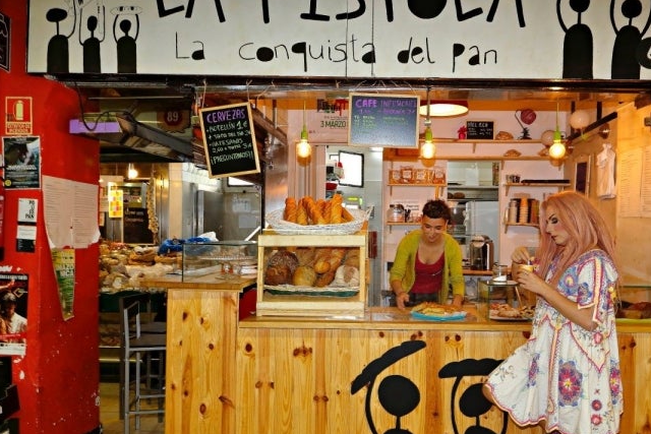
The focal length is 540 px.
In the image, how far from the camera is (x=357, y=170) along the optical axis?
8.27 meters

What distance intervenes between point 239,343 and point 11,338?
158 cm

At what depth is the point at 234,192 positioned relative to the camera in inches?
357

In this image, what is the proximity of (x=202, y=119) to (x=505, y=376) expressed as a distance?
2.61m

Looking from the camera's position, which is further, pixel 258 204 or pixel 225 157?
pixel 258 204

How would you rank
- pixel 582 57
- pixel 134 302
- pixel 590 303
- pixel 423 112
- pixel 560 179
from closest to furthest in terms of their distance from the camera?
1. pixel 590 303
2. pixel 582 57
3. pixel 134 302
4. pixel 423 112
5. pixel 560 179

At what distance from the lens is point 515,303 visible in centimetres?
365

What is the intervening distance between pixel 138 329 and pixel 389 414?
2664mm

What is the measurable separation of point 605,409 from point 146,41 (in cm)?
355

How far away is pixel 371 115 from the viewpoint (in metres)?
3.85

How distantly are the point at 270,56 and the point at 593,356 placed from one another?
2.66 m

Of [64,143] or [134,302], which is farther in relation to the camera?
[134,302]

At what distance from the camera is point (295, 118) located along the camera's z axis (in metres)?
7.78

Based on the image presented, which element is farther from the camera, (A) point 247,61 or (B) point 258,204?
(B) point 258,204

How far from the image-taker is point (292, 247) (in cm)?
400

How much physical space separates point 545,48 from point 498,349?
2005mm

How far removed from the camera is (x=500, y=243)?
792 centimetres

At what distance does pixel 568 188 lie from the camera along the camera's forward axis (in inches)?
299

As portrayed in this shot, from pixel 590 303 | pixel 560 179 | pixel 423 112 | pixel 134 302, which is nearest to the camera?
pixel 590 303

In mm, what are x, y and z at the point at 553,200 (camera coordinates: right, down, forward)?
(1261, -90, 2986)

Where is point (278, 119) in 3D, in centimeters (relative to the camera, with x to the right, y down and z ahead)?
(-64, -132, 732)

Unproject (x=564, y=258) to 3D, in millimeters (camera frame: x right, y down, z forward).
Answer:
(1290, 225, 2929)

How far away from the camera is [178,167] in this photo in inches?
342
